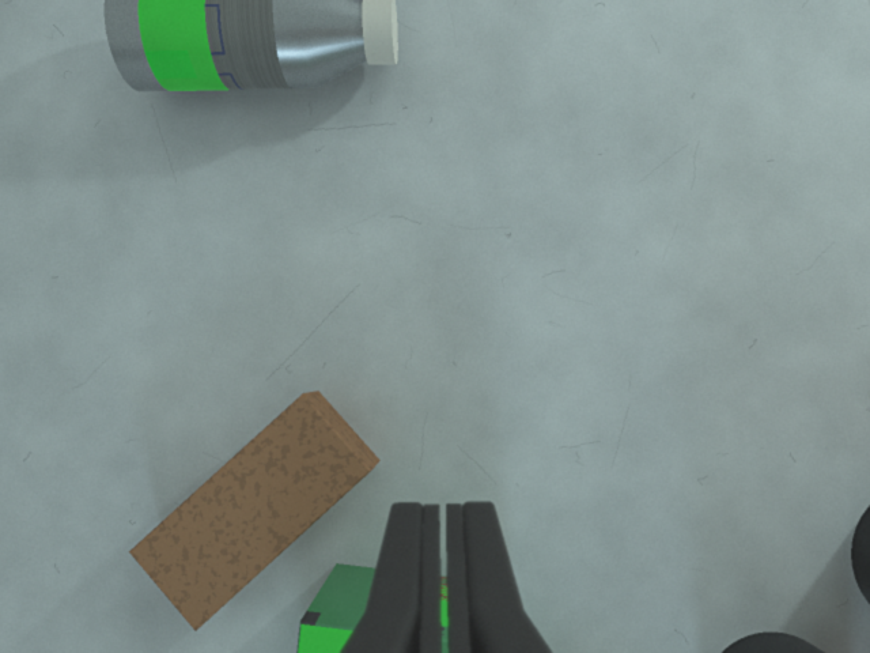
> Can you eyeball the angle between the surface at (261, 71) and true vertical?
21°.
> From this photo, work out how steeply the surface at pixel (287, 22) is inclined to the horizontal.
19°.
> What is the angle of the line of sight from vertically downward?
4°.
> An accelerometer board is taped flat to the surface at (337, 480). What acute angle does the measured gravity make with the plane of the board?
90°.
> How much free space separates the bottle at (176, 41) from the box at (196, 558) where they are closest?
14 cm.
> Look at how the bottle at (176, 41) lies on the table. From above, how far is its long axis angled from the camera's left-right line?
0°.
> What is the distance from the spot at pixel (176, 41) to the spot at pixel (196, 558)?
22 cm.
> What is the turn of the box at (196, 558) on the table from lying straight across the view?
42°.
